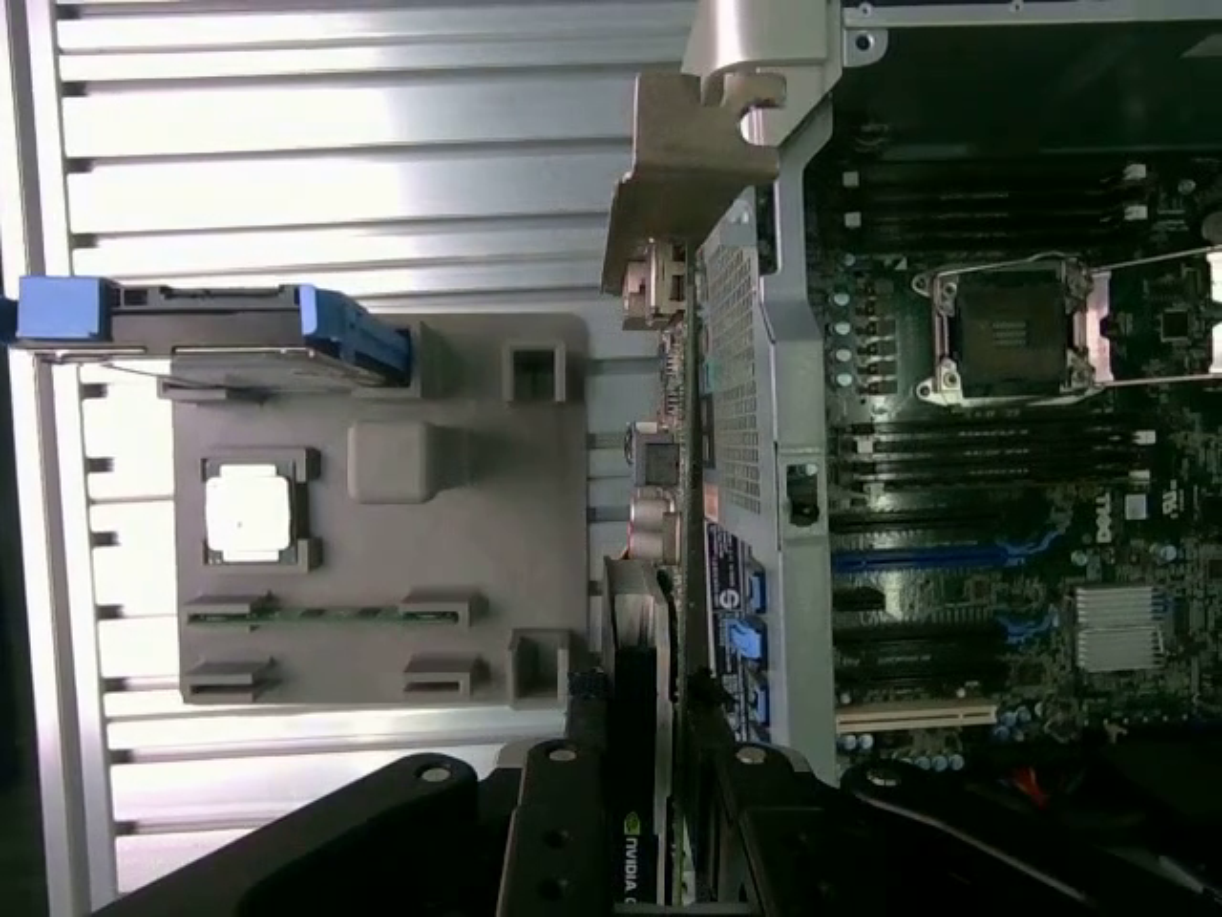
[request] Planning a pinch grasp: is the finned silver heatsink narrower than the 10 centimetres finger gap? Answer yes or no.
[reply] yes
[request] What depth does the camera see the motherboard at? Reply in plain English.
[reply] The motherboard sits about 39.3 centimetres away.
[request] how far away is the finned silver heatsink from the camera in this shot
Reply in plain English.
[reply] The finned silver heatsink sits about 39.6 centimetres away.
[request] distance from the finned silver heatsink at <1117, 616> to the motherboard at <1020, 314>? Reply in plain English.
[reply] I'd say 16.9 centimetres.
